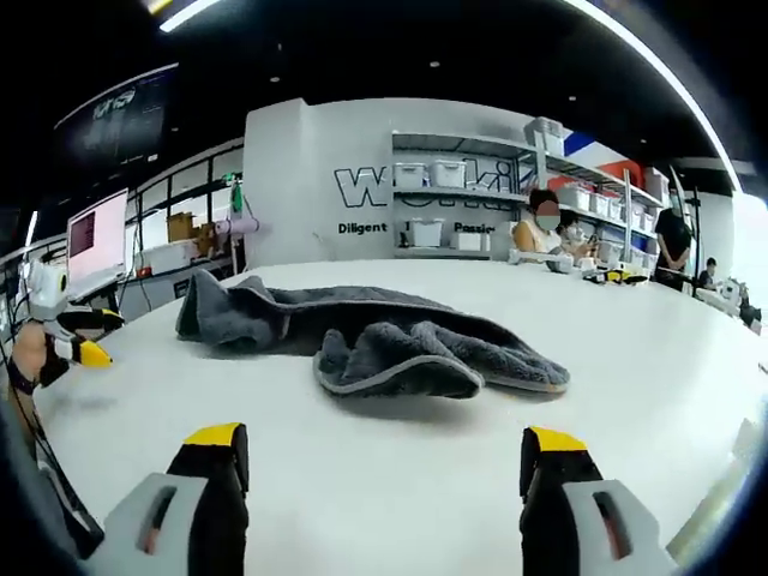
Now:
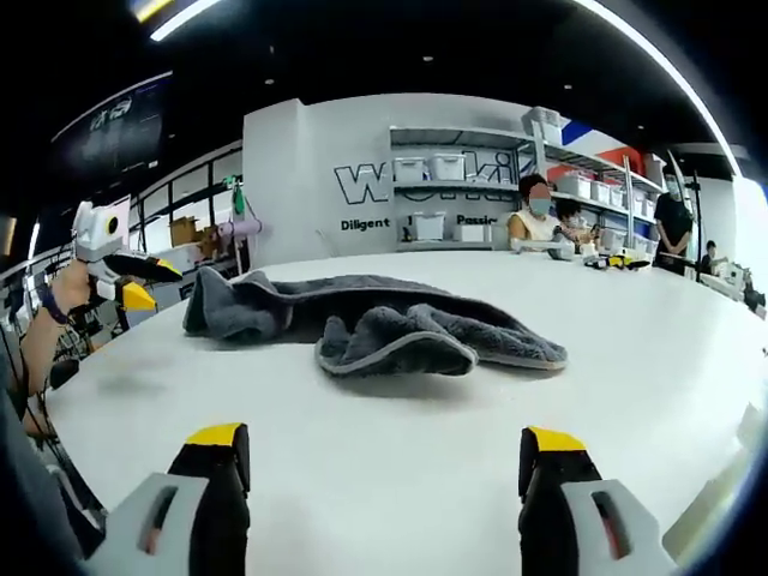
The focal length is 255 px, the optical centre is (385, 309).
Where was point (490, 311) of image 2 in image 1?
[493, 329]
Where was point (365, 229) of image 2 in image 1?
[362, 233]
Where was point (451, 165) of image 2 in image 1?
[452, 171]
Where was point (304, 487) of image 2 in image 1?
[305, 514]
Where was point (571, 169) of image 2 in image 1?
[571, 181]
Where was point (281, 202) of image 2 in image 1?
[279, 202]
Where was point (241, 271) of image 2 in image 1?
[237, 271]
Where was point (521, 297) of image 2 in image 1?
[521, 311]
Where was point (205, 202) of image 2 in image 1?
[204, 198]
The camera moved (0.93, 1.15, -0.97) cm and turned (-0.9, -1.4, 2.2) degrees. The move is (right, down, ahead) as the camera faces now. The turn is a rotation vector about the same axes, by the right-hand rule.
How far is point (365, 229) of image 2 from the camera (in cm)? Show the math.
In image 1: (362, 233)
Lens distortion: small
Without the rotation = (362, 233) rotated by (0.9, 1.4, -2.2) degrees = (365, 230)
Disparity in y = 230 - 229 = 1 px, too small to triangulate
Depth by eye: about 270.4 cm
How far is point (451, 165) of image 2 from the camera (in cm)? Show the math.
In image 1: (452, 171)
Lens distortion: too large to triangulate
Depth by eye: about 185.2 cm
